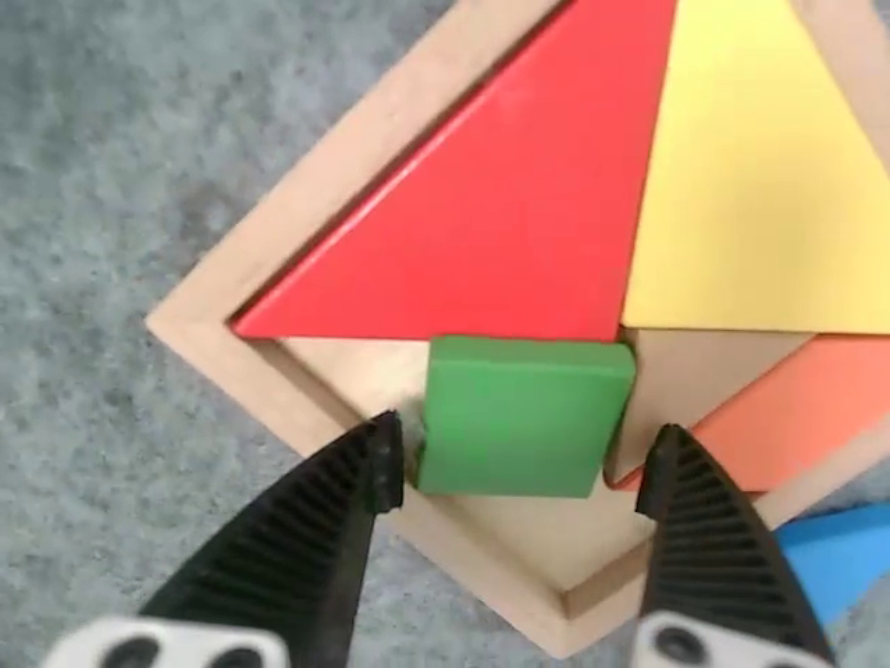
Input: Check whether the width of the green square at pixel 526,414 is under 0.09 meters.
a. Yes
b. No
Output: a
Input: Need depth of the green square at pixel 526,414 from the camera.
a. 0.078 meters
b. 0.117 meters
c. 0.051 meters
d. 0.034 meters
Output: b
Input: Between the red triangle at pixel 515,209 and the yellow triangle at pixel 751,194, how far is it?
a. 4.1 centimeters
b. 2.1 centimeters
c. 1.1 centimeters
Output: a
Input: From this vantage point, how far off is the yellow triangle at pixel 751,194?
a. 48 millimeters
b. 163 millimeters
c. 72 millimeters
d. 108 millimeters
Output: d
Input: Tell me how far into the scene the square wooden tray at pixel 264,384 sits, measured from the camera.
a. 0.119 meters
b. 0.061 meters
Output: a
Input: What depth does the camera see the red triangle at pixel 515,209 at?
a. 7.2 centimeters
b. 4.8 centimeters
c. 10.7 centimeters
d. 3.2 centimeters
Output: c
